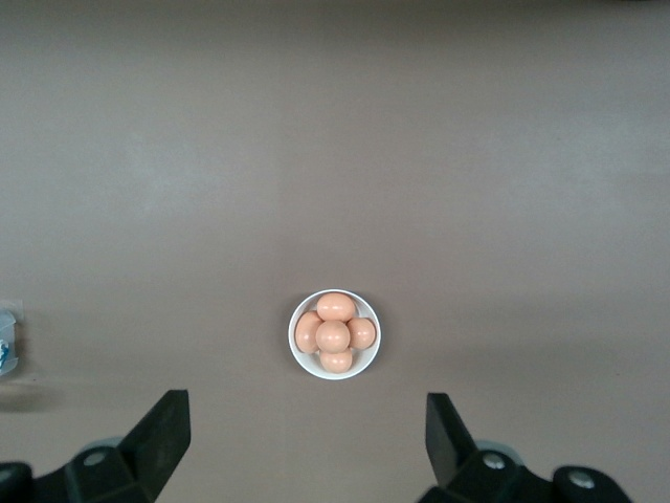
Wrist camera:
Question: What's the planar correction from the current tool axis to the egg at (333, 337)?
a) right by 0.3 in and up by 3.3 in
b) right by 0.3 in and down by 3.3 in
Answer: b) right by 0.3 in and down by 3.3 in

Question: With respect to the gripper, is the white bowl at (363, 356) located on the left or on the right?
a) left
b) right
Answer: b) right

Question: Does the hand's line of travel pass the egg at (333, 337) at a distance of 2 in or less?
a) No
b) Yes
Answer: a) No

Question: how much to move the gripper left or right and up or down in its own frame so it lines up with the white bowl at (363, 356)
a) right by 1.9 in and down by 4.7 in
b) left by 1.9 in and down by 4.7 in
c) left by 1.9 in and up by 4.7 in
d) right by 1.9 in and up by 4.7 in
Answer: a) right by 1.9 in and down by 4.7 in

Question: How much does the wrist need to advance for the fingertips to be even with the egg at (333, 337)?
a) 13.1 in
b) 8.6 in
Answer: a) 13.1 in

